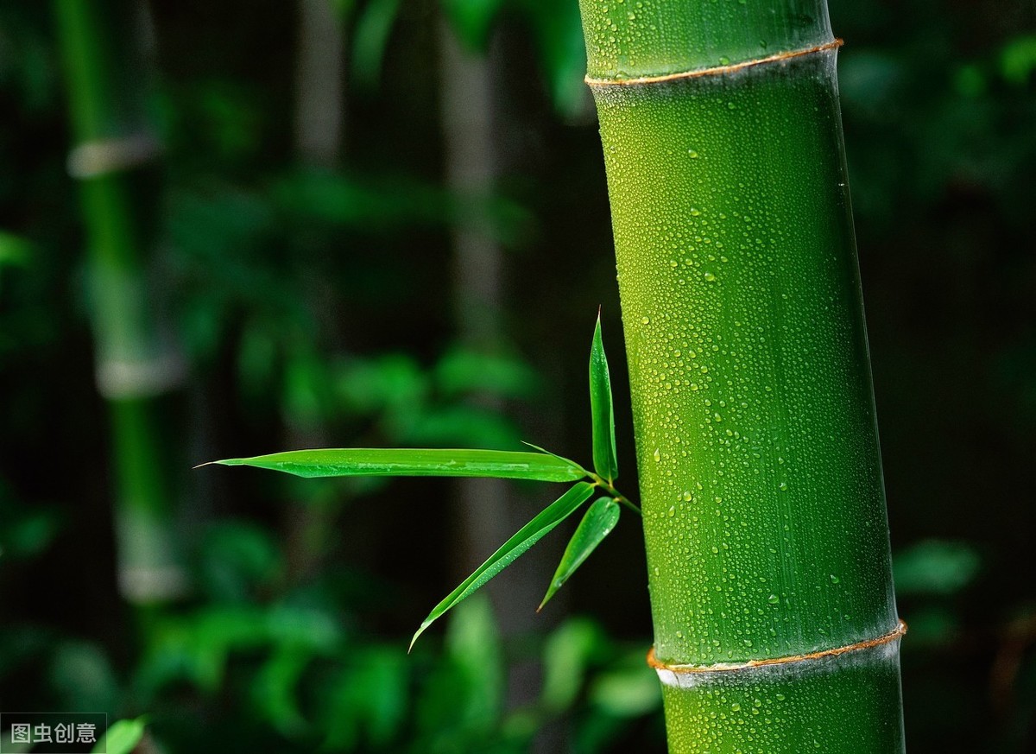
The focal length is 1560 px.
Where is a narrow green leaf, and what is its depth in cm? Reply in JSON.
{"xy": [416, 463], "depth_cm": 49.6}
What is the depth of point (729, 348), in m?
0.480
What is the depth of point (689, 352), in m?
0.485
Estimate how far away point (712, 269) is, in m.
0.478
